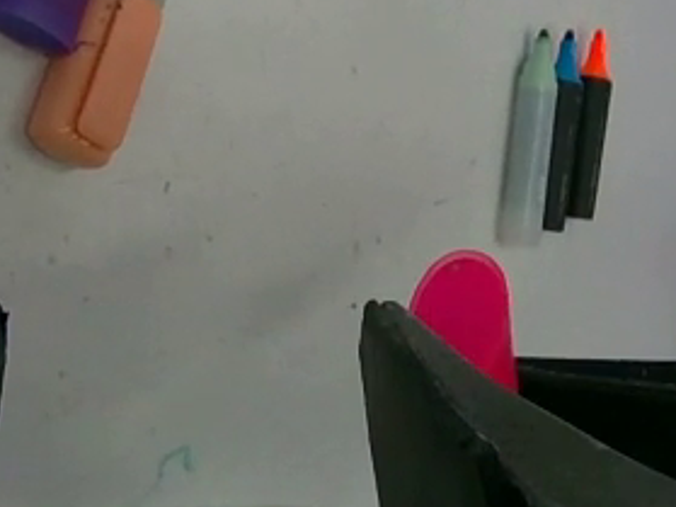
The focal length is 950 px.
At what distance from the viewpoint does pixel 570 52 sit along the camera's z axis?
0.472 meters

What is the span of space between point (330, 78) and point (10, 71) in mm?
133

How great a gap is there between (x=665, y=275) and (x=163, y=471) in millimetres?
464

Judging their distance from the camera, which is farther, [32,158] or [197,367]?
[197,367]

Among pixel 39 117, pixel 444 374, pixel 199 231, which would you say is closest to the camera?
pixel 444 374

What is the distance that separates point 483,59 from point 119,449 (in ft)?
0.803

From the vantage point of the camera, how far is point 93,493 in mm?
259

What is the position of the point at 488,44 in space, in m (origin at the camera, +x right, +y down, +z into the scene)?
(0.067, -0.094, 0.425)

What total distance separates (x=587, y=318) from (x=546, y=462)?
0.473 metres

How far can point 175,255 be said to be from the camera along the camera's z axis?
0.904 feet

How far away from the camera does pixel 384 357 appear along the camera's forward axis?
0.133 m

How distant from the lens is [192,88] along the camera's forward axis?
274 millimetres

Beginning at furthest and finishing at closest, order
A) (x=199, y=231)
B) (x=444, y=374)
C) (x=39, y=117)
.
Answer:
(x=199, y=231)
(x=39, y=117)
(x=444, y=374)

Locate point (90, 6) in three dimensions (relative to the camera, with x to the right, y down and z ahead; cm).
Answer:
(-6.2, -6.2, 22.7)

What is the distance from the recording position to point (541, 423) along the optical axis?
101mm

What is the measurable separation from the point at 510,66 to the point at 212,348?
223 millimetres

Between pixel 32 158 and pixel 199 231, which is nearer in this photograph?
pixel 32 158

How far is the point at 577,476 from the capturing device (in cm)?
8.7

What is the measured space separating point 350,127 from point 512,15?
141 millimetres

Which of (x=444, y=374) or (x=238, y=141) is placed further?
(x=238, y=141)

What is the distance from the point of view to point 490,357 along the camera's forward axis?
16.1 cm

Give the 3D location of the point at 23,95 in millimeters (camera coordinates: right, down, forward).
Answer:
(-78, -39, 226)

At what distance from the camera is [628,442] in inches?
7.41
